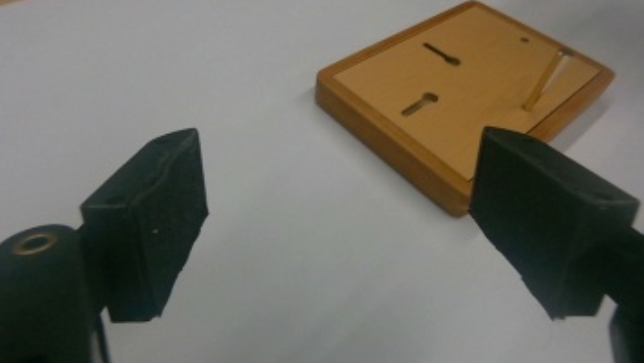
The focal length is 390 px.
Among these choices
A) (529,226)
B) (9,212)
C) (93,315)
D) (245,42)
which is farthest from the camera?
(245,42)

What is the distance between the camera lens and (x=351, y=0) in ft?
1.14

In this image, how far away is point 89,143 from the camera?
0.729 ft

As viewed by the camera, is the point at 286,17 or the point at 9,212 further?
the point at 286,17

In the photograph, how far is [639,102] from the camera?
0.942 feet

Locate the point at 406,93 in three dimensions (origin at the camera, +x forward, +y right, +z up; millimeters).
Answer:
(239, 51, 54)

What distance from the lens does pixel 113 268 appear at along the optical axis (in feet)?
0.24

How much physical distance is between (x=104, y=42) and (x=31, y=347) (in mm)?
290

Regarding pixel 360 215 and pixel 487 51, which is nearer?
pixel 360 215

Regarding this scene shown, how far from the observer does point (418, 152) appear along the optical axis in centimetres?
21.0

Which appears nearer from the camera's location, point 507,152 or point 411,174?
point 507,152

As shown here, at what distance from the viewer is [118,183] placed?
7.8 centimetres

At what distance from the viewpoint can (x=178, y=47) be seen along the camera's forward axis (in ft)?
0.94

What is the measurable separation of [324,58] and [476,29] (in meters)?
0.12

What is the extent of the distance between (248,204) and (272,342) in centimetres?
7.0

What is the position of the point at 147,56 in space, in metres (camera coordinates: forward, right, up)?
(0.275, -0.125, 0.089)

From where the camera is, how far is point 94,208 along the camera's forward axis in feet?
0.23

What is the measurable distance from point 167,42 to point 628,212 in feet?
0.97

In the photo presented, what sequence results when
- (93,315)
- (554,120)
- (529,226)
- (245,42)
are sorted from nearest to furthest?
(93,315) → (529,226) → (554,120) → (245,42)

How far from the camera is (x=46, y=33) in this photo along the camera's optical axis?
11.17 inches

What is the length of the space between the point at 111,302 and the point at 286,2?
31.7cm

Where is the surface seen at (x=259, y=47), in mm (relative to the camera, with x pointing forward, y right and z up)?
(293, -47, 101)
